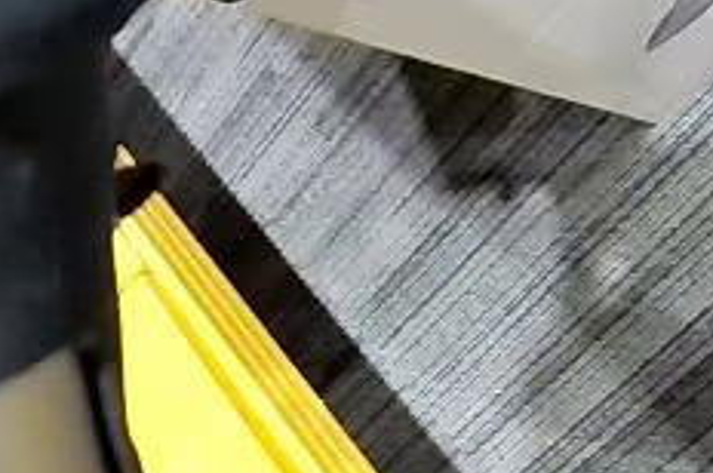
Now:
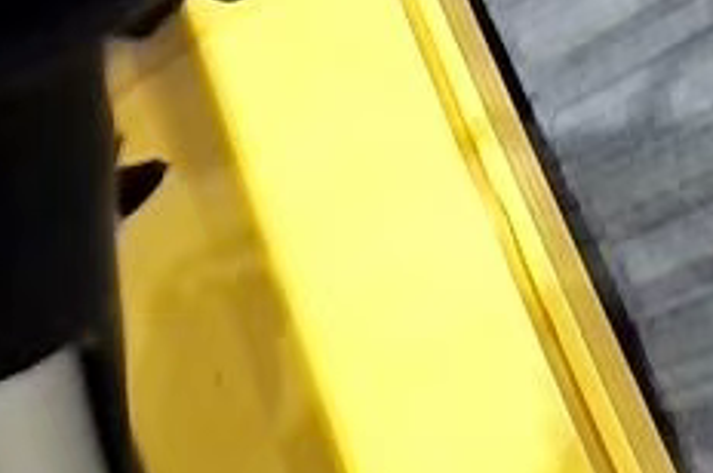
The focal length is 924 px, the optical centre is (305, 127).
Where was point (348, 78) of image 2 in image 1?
[158, 423]
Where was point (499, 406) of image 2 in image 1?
out of view
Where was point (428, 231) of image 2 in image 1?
out of view
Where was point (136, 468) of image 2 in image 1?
on the gripper
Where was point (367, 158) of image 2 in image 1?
out of view
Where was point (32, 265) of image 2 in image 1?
on the gripper
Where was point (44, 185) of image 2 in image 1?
on the gripper
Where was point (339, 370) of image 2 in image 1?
out of view
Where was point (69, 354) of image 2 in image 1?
on the gripper
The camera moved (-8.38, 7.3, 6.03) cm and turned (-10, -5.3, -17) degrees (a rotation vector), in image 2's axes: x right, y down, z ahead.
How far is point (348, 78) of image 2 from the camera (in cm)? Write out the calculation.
Match in image 1: (158, 423)
Lens distortion: small
Corrected for the turn = (158, 423) rotated by (10, 5.3, 17) degrees = (194, 212)
Parallax in x = 194 - 348 = -154 px
Pixels from centre = 194 - 305 = -111 px
Depth = (focal length * move right - pixels from centre * move ahead) / parallax = (924 * (-8.38) - (-111) * 6.03) / (-154) = (-7743.12 - (-669.33)) / (-154) = -7073.79 / (-154) = 45.9 cm
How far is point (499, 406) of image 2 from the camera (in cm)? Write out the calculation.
Match in image 1: out of view, so can't triangulate
Depth: about 42.3 cm
